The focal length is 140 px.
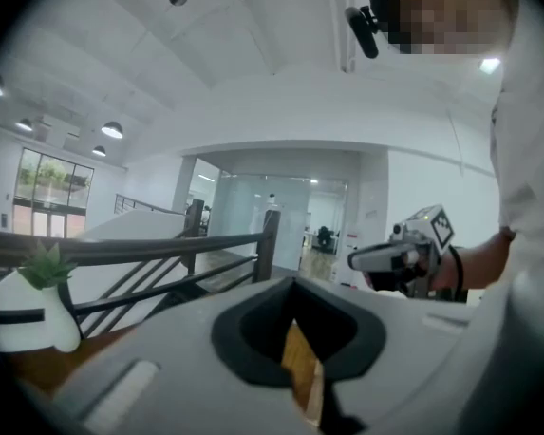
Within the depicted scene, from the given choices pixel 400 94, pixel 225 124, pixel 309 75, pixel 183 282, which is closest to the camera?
pixel 183 282

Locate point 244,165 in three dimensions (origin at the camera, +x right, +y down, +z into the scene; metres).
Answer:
(-0.686, -1.256, 3.355)

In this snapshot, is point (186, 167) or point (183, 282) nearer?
point (183, 282)

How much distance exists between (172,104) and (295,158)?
9.556ft

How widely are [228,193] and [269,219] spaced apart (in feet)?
8.315

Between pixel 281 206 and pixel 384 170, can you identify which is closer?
pixel 384 170

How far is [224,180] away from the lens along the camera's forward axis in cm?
347.9

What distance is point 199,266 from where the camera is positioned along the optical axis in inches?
89.70

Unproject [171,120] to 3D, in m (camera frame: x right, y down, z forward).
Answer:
(-2.136, -1.962, 2.299)

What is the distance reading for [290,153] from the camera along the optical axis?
295.3cm

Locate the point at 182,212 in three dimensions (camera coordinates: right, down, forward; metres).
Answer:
(-1.684, -0.082, 2.508)

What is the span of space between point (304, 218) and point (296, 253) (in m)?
0.733

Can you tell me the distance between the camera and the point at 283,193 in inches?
122.02

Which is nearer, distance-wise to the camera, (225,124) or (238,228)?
(225,124)

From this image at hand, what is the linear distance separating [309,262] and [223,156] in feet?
10.991

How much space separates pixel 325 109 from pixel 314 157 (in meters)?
1.668

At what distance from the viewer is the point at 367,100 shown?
0.977m

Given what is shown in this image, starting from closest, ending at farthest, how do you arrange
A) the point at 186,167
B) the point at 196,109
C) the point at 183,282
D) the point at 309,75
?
the point at 183,282 → the point at 309,75 → the point at 196,109 → the point at 186,167

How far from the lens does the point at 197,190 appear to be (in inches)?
210.61

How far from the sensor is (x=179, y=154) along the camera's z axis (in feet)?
7.235

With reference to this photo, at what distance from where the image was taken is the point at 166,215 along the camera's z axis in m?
1.631

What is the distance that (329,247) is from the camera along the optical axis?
12.365 ft

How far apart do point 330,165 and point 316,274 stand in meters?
2.275
